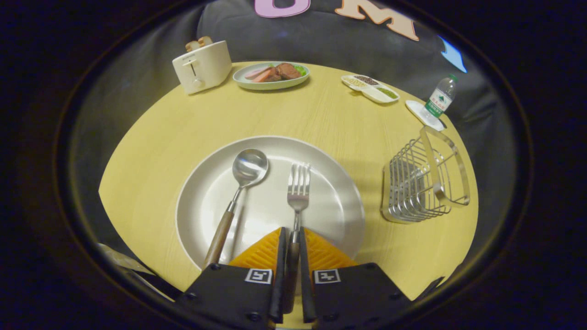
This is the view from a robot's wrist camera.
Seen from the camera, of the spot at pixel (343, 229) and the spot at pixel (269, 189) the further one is the spot at pixel (269, 189).
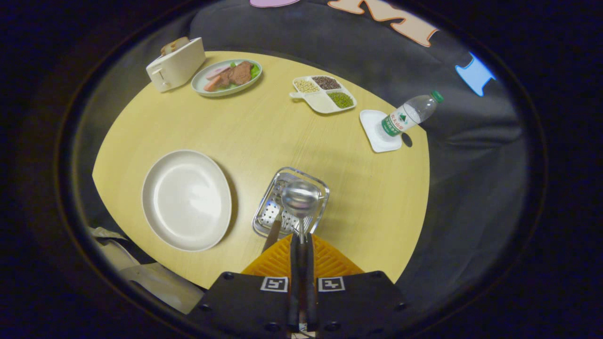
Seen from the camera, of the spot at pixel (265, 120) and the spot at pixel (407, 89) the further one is the spot at pixel (407, 89).
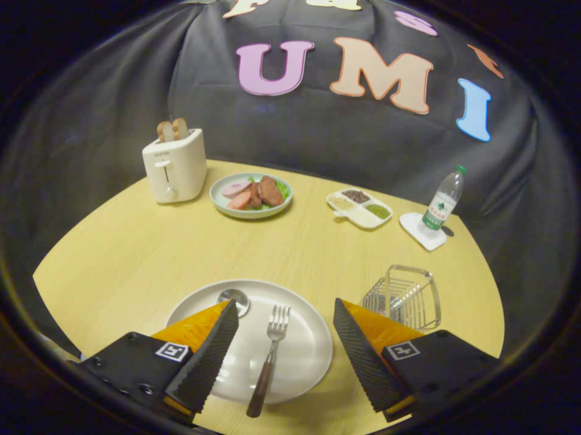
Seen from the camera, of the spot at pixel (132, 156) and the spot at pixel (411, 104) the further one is the spot at pixel (132, 156).
